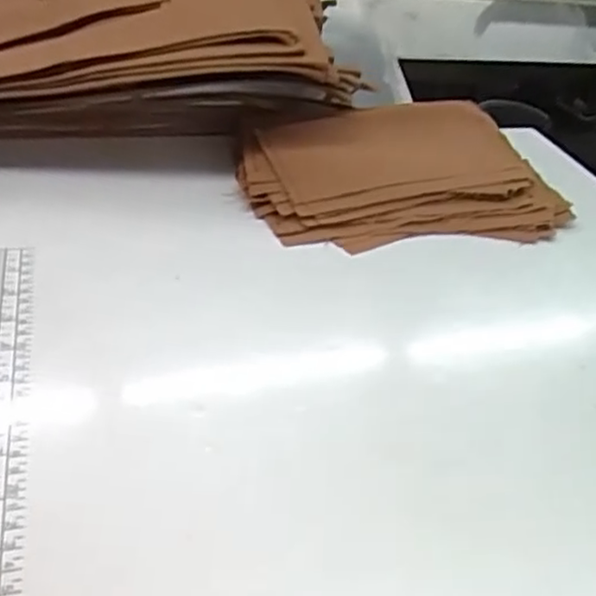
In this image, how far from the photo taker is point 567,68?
37.81 inches

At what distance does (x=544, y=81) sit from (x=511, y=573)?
73.5cm

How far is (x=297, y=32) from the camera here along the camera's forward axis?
0.524 metres

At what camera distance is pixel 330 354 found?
530 mm

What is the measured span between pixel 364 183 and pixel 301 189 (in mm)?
50

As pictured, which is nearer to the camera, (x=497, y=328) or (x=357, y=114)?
(x=497, y=328)

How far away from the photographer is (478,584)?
529mm

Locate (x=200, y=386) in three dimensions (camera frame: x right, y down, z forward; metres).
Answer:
(-0.078, 0.072, 0.541)

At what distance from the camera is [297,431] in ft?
1.795

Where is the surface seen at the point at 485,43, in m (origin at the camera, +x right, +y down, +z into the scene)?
(0.265, -0.357, 0.943)

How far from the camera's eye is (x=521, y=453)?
0.524 metres

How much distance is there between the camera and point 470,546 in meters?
0.533

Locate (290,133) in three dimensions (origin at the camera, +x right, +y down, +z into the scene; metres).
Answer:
(-0.005, -0.134, 0.551)

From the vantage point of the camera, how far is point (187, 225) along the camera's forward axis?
1.671 feet

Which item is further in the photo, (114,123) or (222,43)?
(114,123)

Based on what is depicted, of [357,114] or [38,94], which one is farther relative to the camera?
[357,114]

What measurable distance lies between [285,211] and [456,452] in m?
0.241

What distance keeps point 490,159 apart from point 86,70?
31.9 cm

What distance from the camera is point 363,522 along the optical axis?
0.550 metres

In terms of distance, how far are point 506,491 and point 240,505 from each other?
221 mm

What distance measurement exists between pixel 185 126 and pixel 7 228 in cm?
17.7
